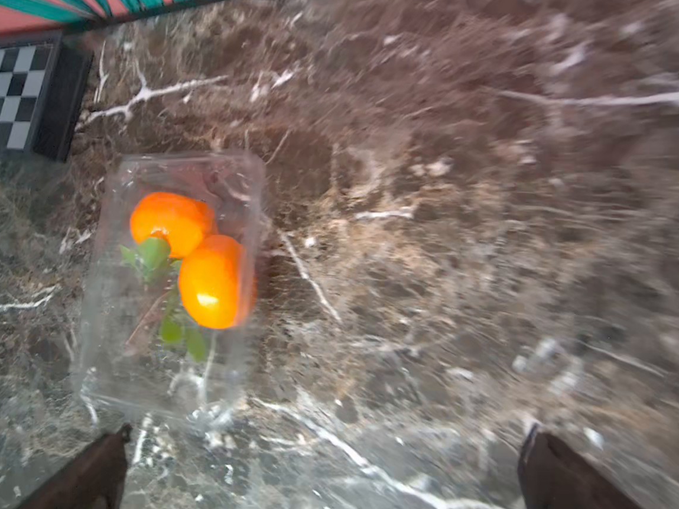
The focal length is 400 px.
If the gripper swept sideways toward the orange @ 207,278, which of its sides, left or right, would the gripper reach last, as seen from the camera?
Left.

Suppose a robot drags the container @ 140,369 a little to the right. Relative to the image, is that toward the centre or away from the centre?
Toward the centre.

